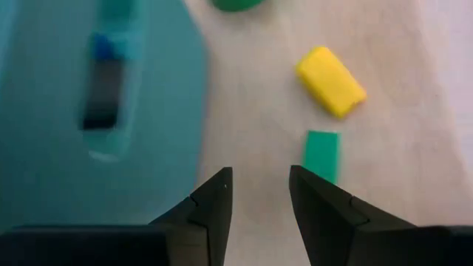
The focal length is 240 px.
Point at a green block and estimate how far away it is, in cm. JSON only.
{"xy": [321, 154], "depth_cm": 12.9}
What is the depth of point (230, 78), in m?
0.16
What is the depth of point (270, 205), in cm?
13.9
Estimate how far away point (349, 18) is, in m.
0.14
